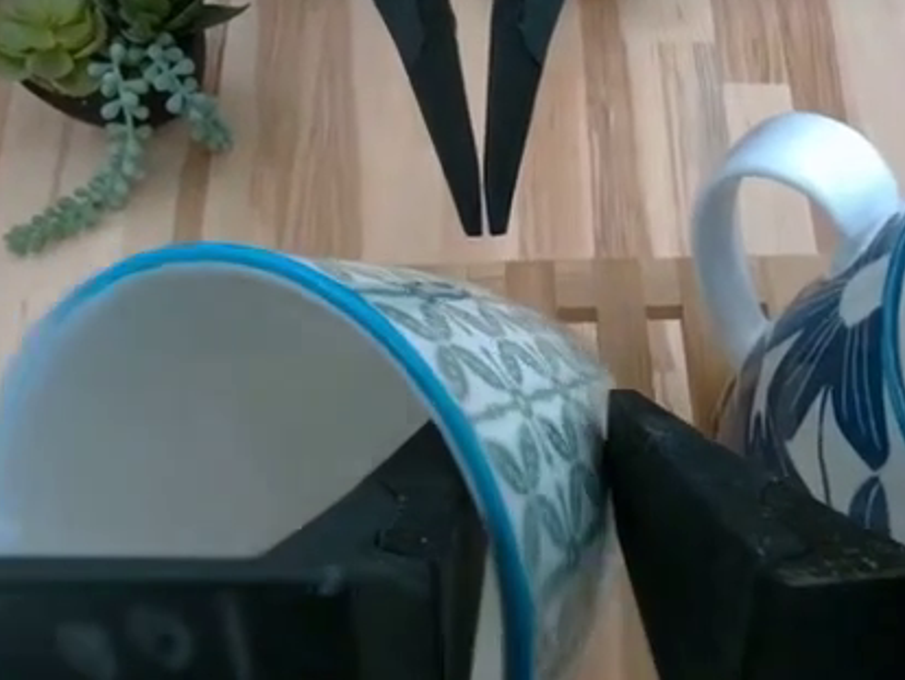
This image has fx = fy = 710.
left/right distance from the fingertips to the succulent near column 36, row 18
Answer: 228 mm left
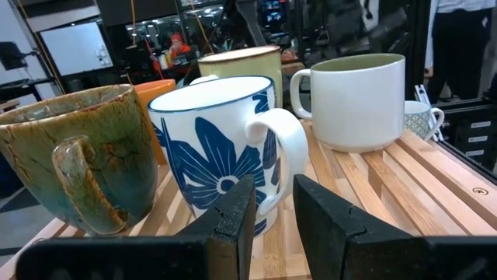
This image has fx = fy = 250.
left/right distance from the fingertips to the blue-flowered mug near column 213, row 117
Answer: 30 mm left
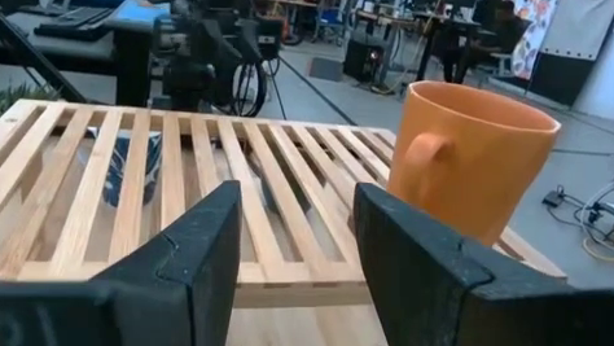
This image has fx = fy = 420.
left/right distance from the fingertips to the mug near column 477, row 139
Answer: 112 mm right
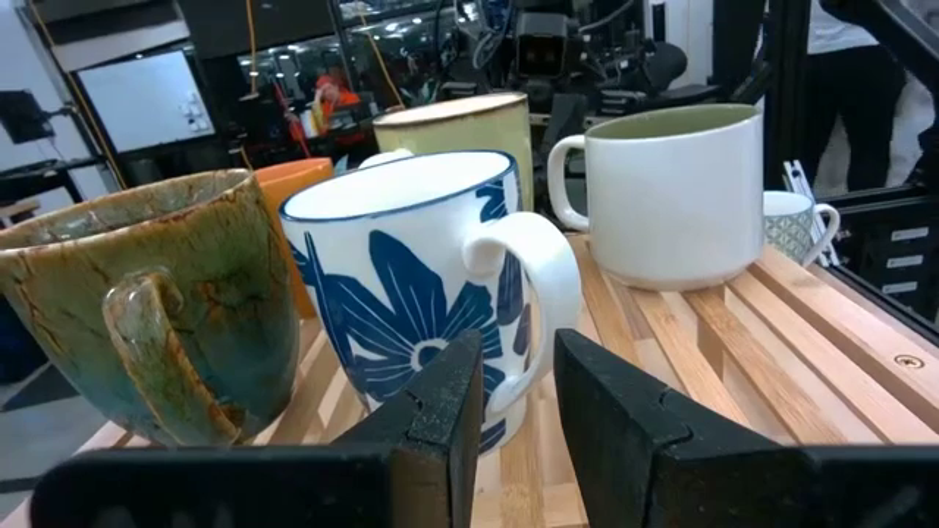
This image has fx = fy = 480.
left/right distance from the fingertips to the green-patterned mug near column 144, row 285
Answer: 111 mm left
